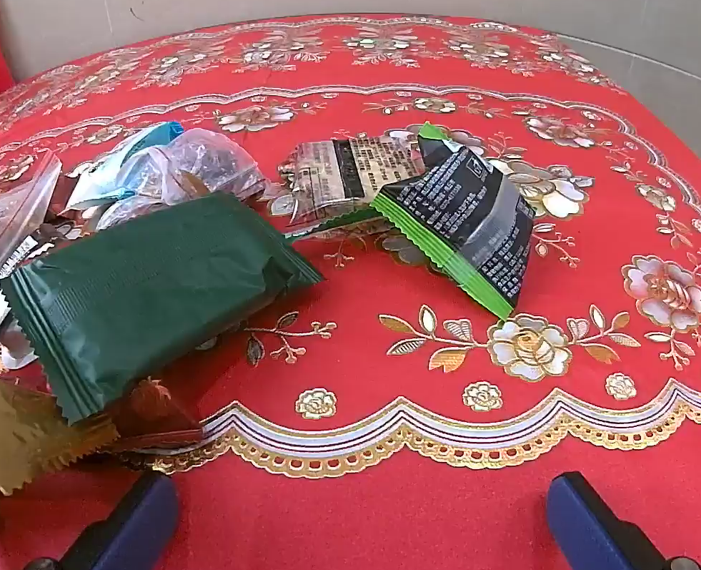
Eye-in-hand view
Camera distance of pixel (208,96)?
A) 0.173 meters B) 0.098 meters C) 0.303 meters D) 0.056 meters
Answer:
C
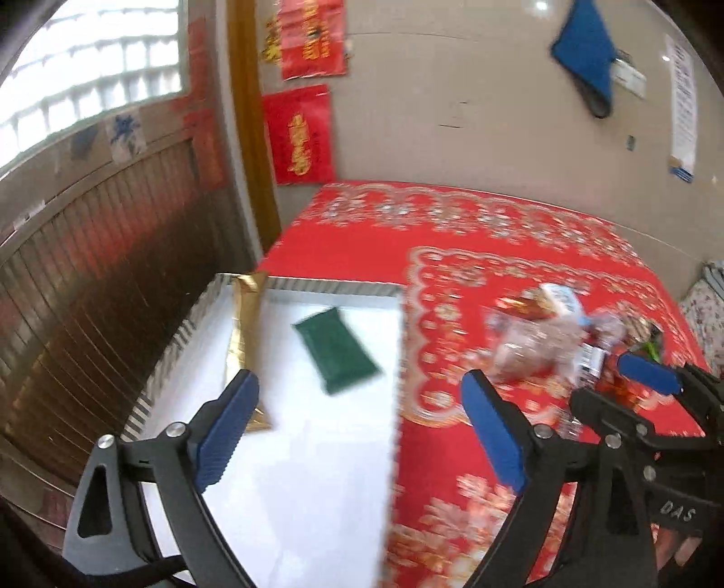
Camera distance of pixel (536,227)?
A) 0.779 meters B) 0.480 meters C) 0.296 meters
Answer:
B
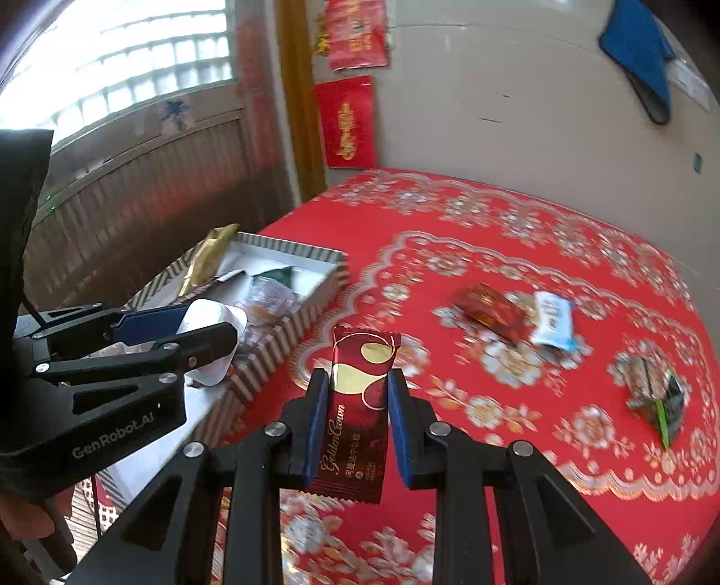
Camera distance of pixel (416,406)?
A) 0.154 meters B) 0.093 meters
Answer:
B
